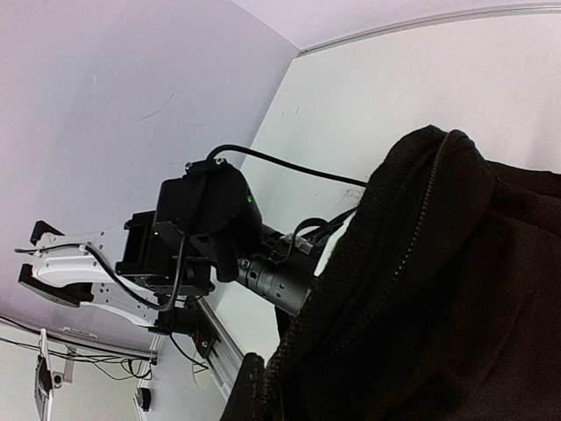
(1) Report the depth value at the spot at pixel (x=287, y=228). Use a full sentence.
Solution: The spot at pixel (x=287, y=228) has a depth from the camera of 56.9 centimetres.
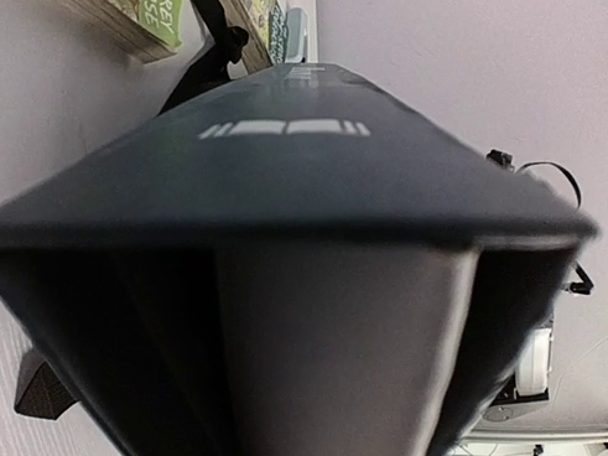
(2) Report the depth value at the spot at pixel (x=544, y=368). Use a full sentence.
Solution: The spot at pixel (x=544, y=368) has a depth from the camera of 58.8 centimetres.
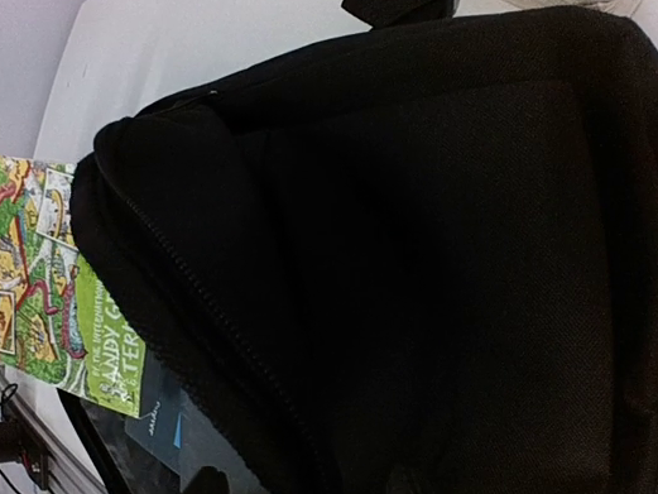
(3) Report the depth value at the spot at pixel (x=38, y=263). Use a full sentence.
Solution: The spot at pixel (x=38, y=263) has a depth from the camera of 21.1 centimetres.
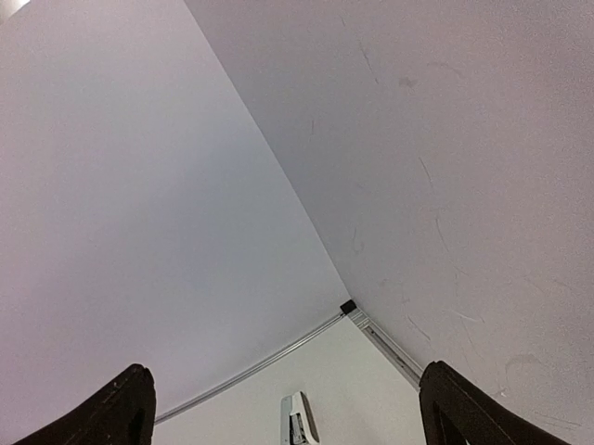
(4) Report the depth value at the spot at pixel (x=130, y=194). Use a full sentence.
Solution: The spot at pixel (x=130, y=194) has a depth from the camera of 51.4 centimetres.
